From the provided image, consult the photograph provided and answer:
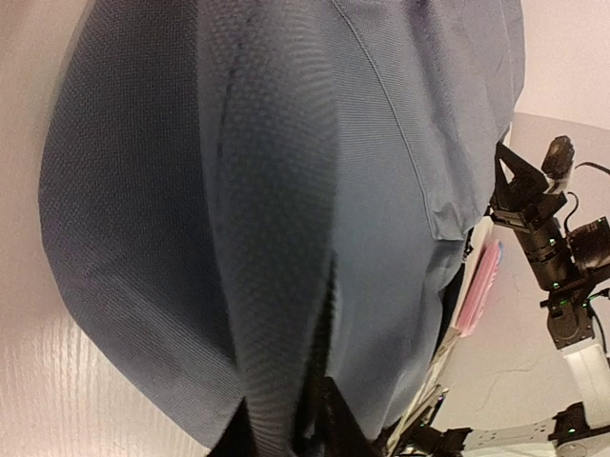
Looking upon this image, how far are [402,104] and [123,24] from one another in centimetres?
15.3

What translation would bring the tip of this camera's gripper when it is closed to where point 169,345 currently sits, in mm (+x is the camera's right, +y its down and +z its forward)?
(-41, -12, 0)

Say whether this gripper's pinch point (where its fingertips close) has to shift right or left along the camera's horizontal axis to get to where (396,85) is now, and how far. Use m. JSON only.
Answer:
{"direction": "right", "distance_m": 0.056}

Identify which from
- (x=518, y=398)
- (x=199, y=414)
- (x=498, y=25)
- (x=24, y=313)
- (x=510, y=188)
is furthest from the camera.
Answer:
(x=518, y=398)

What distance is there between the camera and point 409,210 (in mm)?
219

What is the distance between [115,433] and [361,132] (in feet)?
0.631

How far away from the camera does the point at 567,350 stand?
0.299 m

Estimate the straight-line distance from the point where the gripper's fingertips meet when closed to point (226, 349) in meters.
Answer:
0.025

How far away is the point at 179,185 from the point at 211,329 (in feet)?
0.150

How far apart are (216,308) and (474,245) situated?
22.15 inches

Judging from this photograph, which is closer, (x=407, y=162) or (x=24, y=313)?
(x=24, y=313)

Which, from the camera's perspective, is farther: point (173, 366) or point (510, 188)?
point (510, 188)

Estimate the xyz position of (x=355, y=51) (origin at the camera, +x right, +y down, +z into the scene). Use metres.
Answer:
(0.029, -0.085, 0.144)

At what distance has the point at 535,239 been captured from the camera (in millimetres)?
306

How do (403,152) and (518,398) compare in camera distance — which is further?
(518,398)

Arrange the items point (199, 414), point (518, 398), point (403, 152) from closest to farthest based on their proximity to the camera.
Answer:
point (199, 414)
point (403, 152)
point (518, 398)

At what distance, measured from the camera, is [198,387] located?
0.321ft

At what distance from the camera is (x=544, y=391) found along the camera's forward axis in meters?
0.553

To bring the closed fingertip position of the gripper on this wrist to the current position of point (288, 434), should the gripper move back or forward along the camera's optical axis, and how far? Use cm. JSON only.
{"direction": "back", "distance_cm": 3.4}

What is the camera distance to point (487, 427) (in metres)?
0.627

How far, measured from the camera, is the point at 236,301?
6.1cm

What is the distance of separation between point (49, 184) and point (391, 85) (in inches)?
6.60

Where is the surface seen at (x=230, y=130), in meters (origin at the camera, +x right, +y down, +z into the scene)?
(-0.012, -0.017, 0.058)

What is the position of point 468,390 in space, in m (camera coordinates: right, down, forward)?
(0.444, 0.435, 0.682)

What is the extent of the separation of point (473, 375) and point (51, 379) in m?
0.868

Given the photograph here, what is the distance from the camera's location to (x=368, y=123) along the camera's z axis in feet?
0.544

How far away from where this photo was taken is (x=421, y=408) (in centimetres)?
62.4
